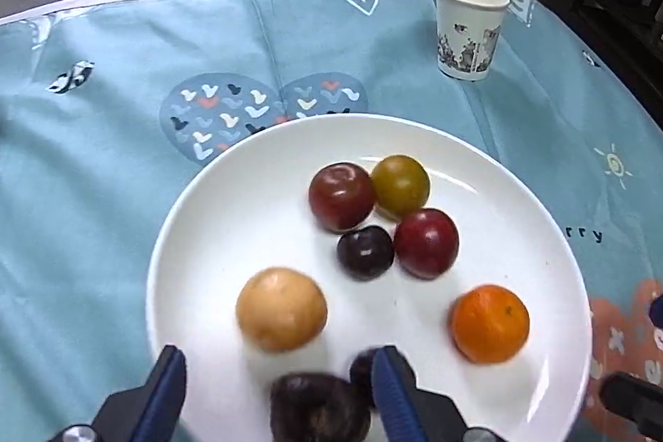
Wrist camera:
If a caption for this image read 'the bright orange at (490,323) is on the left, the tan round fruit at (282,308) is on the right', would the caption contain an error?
Yes
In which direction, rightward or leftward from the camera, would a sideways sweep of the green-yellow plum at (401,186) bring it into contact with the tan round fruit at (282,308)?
Leftward
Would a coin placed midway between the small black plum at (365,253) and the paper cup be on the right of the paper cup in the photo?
No
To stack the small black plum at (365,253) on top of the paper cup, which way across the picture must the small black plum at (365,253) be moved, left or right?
Right
